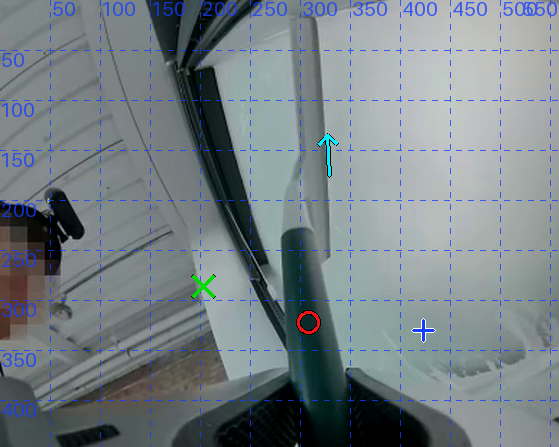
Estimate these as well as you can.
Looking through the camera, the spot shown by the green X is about 108 centimetres away.
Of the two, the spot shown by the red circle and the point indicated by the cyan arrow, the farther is the point indicated by the cyan arrow.
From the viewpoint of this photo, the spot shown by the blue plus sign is 15 centimetres away.
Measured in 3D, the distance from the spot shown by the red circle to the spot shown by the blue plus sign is 14 centimetres.
